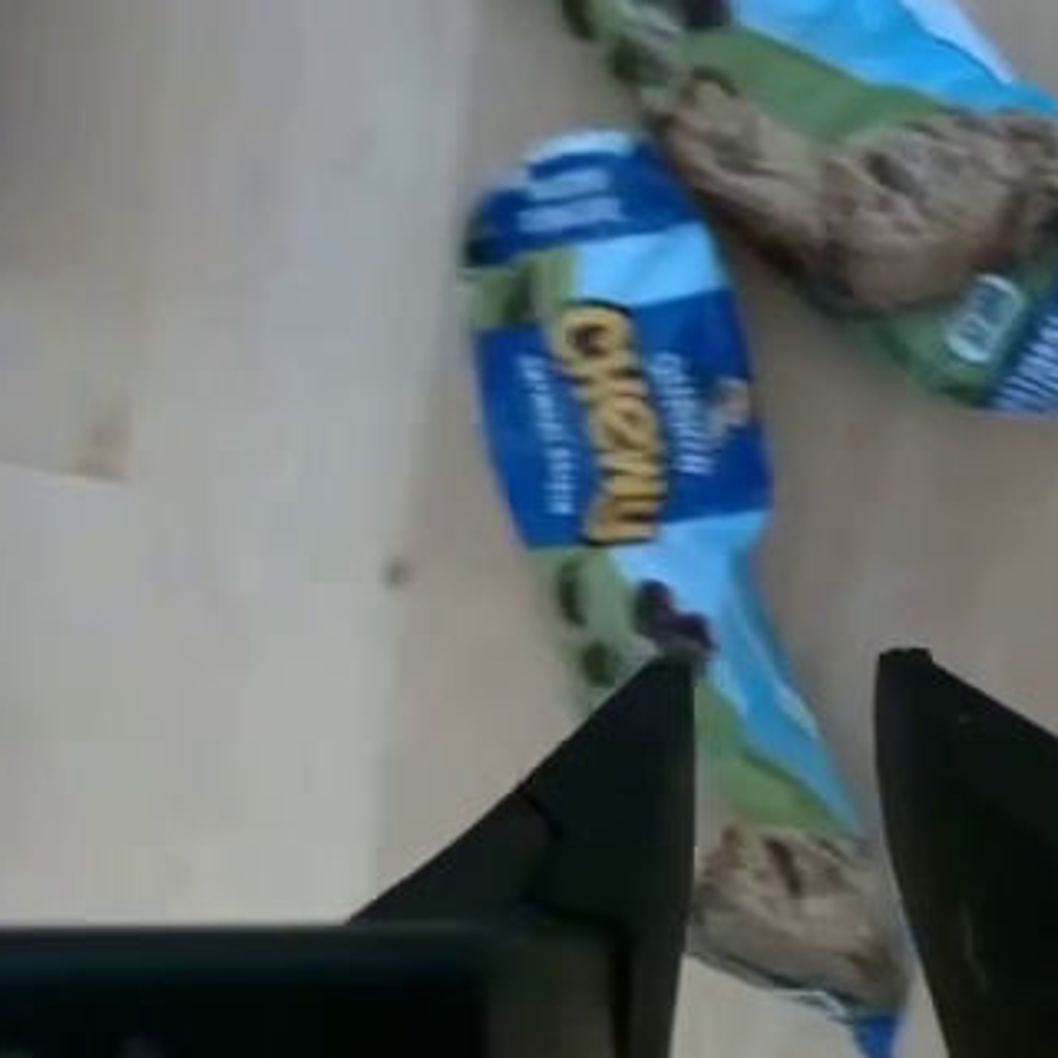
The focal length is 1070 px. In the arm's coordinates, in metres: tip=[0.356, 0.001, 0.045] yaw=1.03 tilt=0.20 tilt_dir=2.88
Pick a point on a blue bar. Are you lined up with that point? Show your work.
Blue bar: pixel (643, 557)
Where the gripper would land: (768, 609)
Error right in the image ≈ -0.016 m
Error up in the image ≈ 0.008 m
Image right, in the arm's axes = (cos(yaw), sin(yaw)) = (cos(1.03), sin(1.03)) = (0.515, 0.857)
Image up, in the arm's axes = (-sin(yaw), cos(yaw)) = (-0.857, 0.515)
Move = error right · image right + error up · image up = -0.016 · (0.515, 0.857) + 0.008 · (-0.857, 0.515) = (-0.015, -0.010) m
Target = tip + move = (0.356, 0.001) + (-0.015, -0.010) = (0.341, -0.009) m
Distance to move = √((-0.015)² + (-0.010)²) = 0.018 m
Lined up (within 0.02 m)? 0.018 < 0.02, so yes
